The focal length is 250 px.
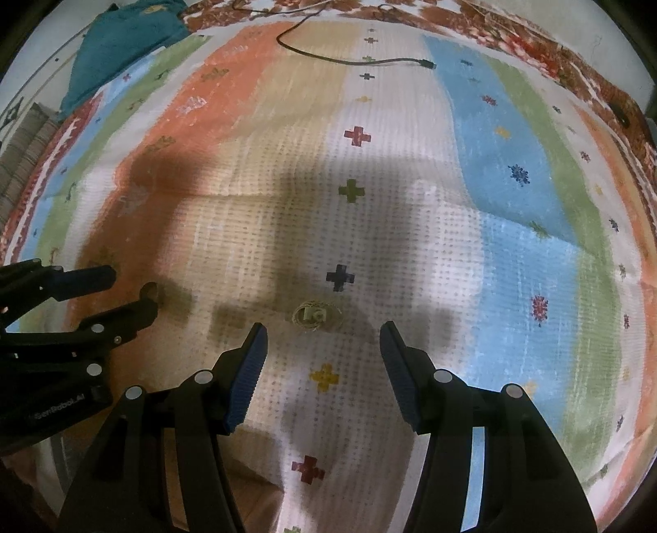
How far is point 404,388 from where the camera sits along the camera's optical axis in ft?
0.27

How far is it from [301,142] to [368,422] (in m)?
0.19

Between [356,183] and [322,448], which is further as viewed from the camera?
[356,183]

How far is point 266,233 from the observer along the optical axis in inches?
6.06

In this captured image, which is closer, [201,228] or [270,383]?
[270,383]

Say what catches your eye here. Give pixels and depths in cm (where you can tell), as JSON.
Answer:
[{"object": "ring", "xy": [151, 290]}, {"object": "pale pendant", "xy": [313, 315], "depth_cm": 13.7}, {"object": "black cable", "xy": [348, 62]}, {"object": "teal cloth", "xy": [122, 41]}]

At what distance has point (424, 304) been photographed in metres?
0.13

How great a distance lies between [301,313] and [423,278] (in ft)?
0.23

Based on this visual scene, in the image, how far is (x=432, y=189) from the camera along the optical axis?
0.14 m

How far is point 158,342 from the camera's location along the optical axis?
13.3 centimetres

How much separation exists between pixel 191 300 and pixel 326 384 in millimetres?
97

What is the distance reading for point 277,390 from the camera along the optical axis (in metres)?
0.12

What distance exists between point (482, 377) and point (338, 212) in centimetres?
13.5

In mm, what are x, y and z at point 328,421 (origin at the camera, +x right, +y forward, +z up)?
(0, 117, -82)

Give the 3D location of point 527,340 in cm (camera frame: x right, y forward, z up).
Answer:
(12.9, 12.1, -4.7)

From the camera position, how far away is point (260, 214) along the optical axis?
6.20 inches

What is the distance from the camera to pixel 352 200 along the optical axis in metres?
0.16

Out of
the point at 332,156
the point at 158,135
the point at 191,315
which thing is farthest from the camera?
the point at 158,135
